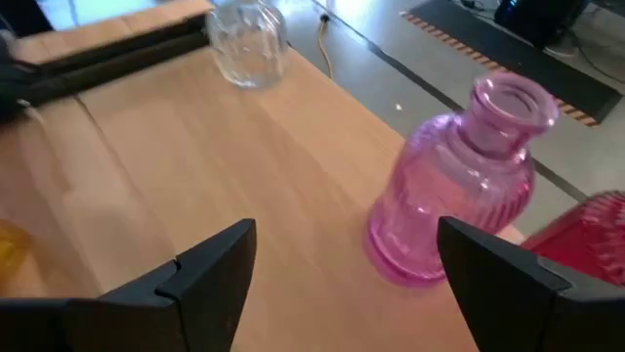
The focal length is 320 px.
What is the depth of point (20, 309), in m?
0.034
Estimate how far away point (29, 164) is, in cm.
39.9
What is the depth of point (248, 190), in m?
0.232
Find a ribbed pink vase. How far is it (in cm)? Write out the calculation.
Position in the image: (463, 172)
Endpoints: (415, 132), (506, 224)
Size in pixels = sqrt((506 - 415)**2 + (224 - 132)**2) = 129 px
True size ~ 6.2 cm
Depth = focal length * true size / size in pixels = 320 * 6.2 / 129 = 15.4 cm
